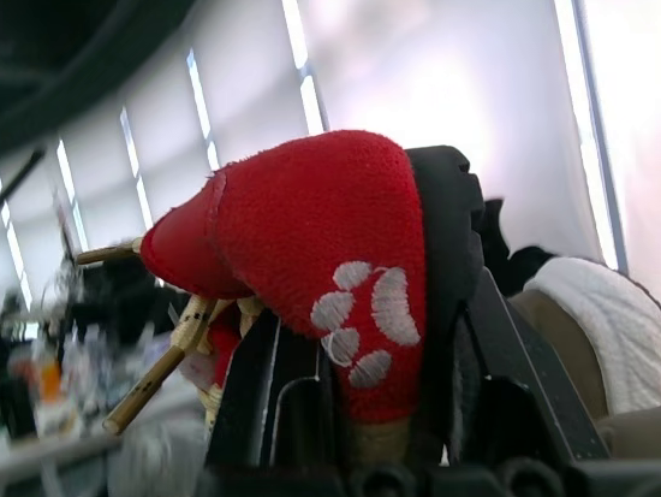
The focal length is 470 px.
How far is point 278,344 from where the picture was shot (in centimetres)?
6.2

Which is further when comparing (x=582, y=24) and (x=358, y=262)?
(x=582, y=24)

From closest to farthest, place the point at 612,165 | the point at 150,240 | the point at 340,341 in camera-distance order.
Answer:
1. the point at 340,341
2. the point at 150,240
3. the point at 612,165

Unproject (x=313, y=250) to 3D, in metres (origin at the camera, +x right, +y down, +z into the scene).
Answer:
(-0.002, 0.000, 0.063)

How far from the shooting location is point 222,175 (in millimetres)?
74

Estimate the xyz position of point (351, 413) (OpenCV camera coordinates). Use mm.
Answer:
(3, 22, 63)

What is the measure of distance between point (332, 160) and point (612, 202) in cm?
130.0

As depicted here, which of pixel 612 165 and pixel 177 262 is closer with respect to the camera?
pixel 177 262

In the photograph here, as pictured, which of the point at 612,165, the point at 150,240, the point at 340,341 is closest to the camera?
the point at 340,341

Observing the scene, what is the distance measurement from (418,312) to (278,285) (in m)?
0.019

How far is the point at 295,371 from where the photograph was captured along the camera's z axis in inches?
2.31

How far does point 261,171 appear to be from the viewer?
0.070 metres

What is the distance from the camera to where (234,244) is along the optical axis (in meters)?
0.066

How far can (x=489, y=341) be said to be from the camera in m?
0.060

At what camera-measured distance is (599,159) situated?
1.167 m

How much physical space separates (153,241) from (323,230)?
4.8cm

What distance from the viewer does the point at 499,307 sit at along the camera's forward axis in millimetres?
65

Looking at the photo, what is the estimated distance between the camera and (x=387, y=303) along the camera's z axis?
62 millimetres

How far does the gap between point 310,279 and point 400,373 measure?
1.8 centimetres

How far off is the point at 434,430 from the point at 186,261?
0.158ft

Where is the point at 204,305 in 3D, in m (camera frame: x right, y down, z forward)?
(-0.028, 0.013, 0.106)
